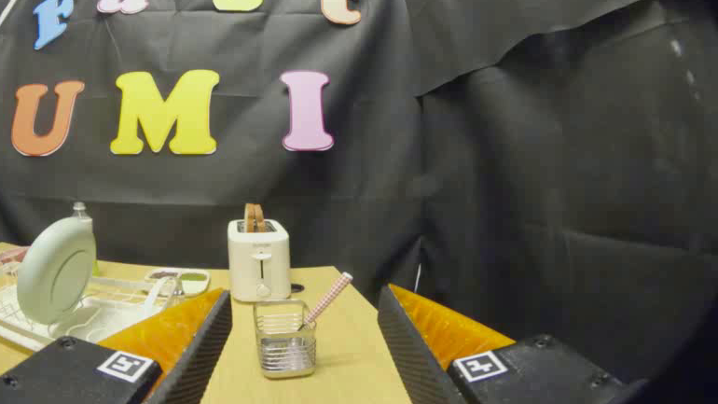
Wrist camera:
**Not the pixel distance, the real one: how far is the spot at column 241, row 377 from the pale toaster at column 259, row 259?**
Around 0.297 metres.

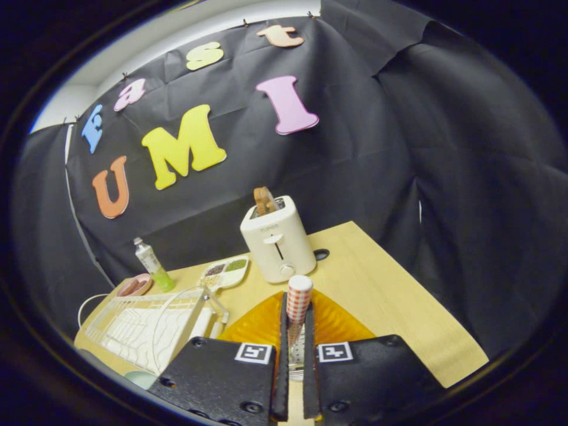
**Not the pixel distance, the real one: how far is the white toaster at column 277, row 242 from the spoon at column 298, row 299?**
Around 0.281 metres.

